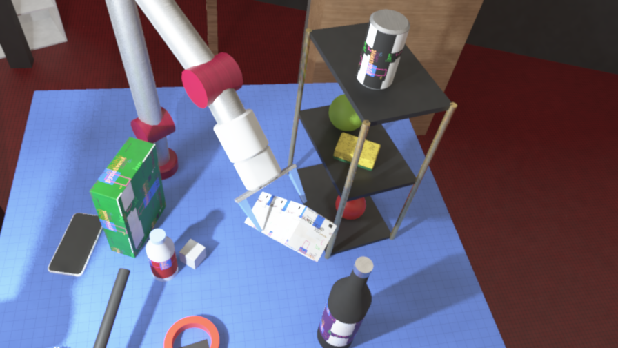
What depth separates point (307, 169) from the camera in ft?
4.261

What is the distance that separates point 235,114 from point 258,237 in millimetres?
424

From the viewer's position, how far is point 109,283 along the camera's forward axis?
1.049 meters

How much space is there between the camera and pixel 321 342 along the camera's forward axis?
1.008 meters

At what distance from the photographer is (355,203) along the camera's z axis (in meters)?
1.168

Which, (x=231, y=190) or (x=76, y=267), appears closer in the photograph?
(x=76, y=267)

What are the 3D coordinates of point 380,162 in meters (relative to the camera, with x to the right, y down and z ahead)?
(0.152, -0.024, 1.054)

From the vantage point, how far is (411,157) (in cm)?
138.6

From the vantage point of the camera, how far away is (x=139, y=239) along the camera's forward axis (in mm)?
1085

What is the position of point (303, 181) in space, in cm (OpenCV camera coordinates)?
(-1.3, 2.0, 127.1)

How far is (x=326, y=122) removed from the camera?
111.1cm

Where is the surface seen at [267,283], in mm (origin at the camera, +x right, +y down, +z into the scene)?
(-90, 241, 1093)

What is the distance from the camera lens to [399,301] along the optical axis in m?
1.103

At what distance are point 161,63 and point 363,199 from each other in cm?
172.7

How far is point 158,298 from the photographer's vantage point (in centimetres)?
104.1

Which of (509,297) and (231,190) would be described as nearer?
(231,190)

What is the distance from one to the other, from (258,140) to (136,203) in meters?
0.343

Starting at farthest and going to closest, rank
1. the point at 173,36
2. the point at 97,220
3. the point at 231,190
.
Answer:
the point at 231,190, the point at 97,220, the point at 173,36

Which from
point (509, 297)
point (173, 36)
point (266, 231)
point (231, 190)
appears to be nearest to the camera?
point (173, 36)

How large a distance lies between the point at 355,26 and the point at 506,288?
1.384m

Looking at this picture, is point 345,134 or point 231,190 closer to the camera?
point 345,134

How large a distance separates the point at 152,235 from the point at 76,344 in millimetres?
255

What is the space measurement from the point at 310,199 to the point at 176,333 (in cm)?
44.7
